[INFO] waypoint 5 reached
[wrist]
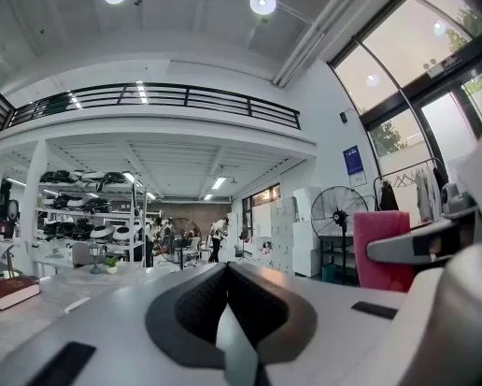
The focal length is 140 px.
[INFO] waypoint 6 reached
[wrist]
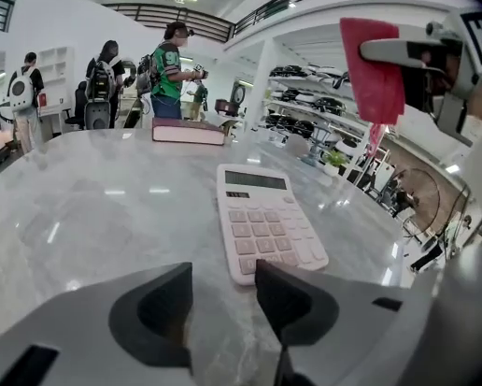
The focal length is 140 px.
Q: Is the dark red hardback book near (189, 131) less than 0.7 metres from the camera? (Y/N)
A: Y
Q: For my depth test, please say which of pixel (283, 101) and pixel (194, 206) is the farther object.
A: pixel (283, 101)
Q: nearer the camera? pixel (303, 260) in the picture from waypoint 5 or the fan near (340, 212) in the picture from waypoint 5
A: fan near (340, 212) in the picture from waypoint 5
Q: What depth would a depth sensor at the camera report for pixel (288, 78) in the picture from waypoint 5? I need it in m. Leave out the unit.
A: 3.14
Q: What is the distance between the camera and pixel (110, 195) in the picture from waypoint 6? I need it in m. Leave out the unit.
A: 0.13
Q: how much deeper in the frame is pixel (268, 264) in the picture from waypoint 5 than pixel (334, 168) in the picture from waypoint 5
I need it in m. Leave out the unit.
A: 1.19
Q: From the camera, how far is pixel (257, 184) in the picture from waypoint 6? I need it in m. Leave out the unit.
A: 0.19
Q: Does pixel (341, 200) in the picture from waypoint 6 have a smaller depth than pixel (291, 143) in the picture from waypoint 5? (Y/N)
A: Y
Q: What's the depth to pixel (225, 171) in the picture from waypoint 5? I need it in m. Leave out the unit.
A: 4.09
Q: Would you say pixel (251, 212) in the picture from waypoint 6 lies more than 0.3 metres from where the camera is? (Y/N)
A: N
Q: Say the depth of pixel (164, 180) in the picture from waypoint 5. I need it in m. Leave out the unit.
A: 4.23
